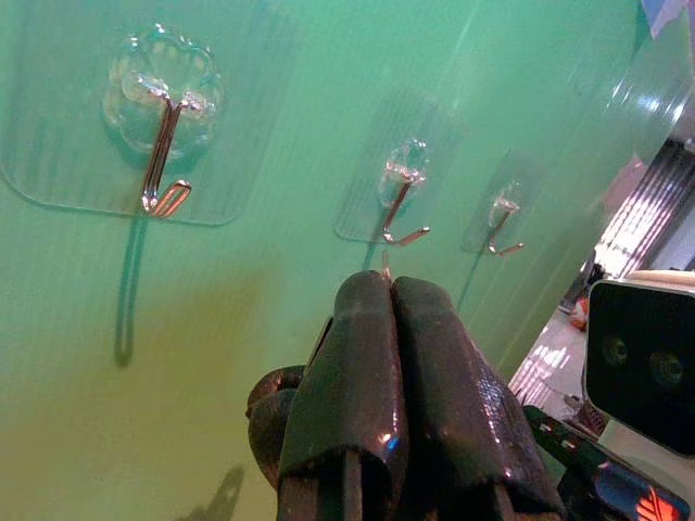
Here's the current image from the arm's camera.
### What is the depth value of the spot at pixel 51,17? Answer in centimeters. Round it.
Around 7 cm

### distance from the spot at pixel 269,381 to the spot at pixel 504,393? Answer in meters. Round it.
Around 0.07 m

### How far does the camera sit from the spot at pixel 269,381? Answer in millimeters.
Around 118 mm

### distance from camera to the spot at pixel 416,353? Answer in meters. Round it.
Around 0.07 m

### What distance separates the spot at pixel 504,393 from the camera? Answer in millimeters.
Around 63 mm

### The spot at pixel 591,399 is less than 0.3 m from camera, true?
Yes

